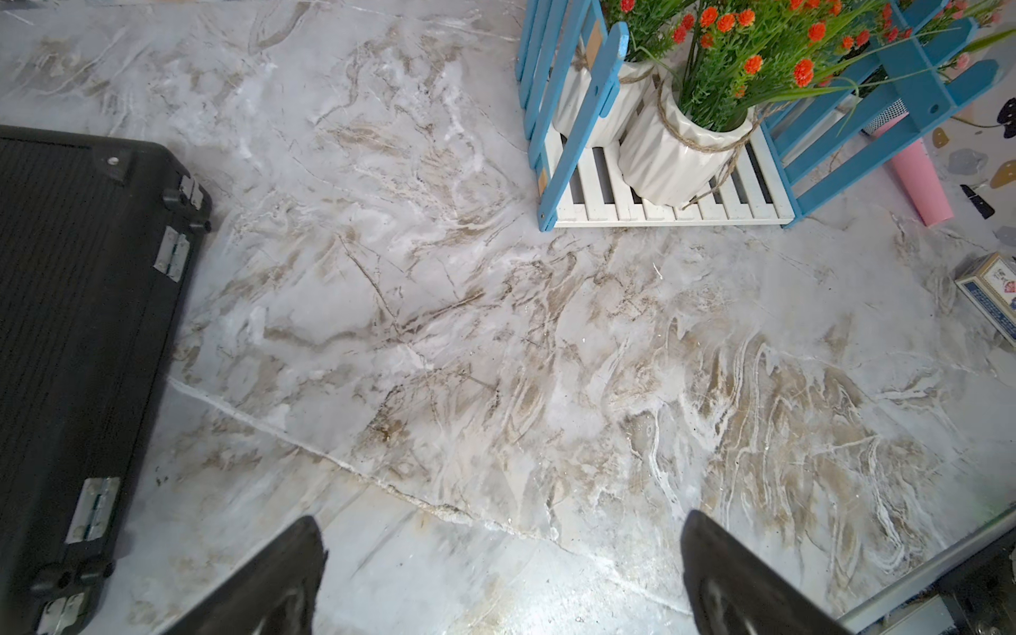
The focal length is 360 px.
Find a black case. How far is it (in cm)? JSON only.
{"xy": [103, 206], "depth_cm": 23.0}
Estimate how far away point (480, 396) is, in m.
0.29
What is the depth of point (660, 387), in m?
0.32
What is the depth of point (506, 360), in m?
0.30
